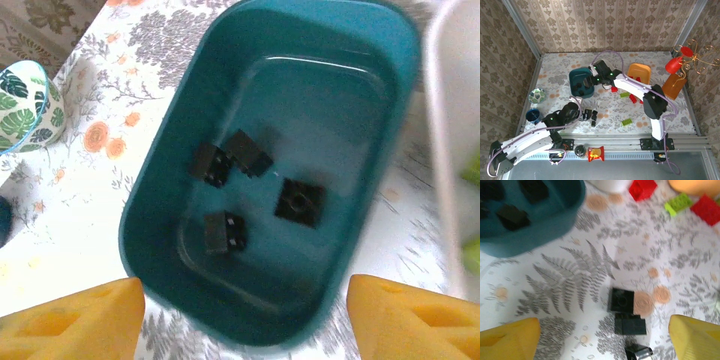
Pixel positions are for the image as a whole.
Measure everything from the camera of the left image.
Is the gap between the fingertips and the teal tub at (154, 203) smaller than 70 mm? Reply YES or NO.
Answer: NO
